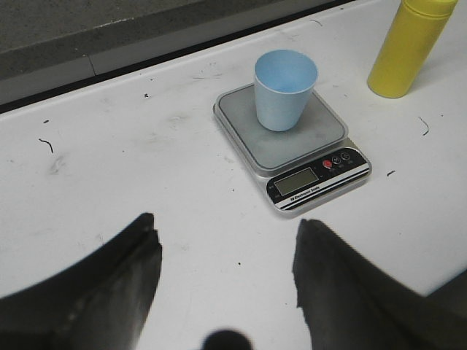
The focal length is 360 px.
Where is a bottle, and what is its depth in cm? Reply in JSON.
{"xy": [419, 22], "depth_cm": 45.2}
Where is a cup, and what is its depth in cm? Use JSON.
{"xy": [286, 73], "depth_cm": 45.7}
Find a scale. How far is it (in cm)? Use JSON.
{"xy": [303, 165], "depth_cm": 45.8}
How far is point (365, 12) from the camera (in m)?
0.699
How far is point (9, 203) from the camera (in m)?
0.444
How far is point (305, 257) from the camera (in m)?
0.112
